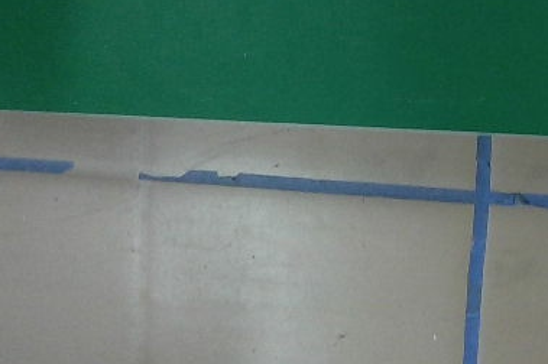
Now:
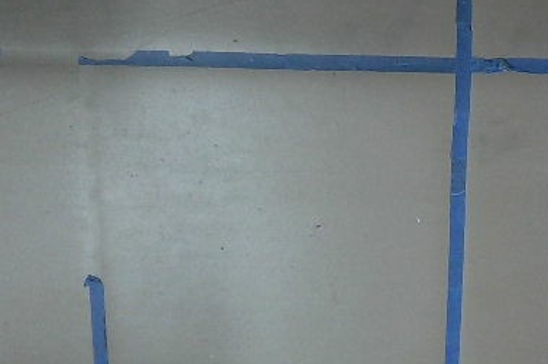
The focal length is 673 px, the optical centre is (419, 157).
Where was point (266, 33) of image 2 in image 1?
[304, 160]
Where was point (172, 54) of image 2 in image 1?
[220, 174]
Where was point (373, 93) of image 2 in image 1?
[398, 218]
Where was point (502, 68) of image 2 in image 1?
[518, 202]
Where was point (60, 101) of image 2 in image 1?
[120, 210]
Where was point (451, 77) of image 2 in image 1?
[470, 207]
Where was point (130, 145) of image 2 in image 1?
[178, 252]
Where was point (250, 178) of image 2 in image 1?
[283, 289]
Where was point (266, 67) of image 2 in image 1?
[302, 190]
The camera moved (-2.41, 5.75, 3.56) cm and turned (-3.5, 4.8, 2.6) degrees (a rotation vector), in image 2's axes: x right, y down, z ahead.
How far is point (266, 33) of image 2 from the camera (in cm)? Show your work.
Same point in image 1: (304, 160)
Lens distortion: small
With the camera's turn undone = (304, 160) rotated by (3.5, -4.8, -2.6) degrees = (244, 125)
Parallax in y = 125 - 33 = 92 px
Pixels from centre = 125 - 157 = -32 px
Depth = (focal length * move down - pixels from centre * move ahead) / parallax = (673 * 5.75 - (-32) * 3.56) / 92 = (3869.75 - (-113.92)) / 92 = 3983.67 / 92 = 43.3 cm
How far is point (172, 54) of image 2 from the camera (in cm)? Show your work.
Same point in image 1: (220, 174)
Lens distortion: small
With the camera's turn undone = (220, 174) rotated by (3.5, -4.8, -2.6) degrees = (157, 143)
Parallax in y = 143 - 54 = 89 px
Pixels from centre = 143 - 157 = -14 px
Depth = (focal length * move down - pixels from centre * move ahead) / parallax = (673 * 5.75 - (-14) * 3.56) / 89 = (3869.75 - (-49.84)) / 89 = 3919.59 / 89 = 44.0 cm
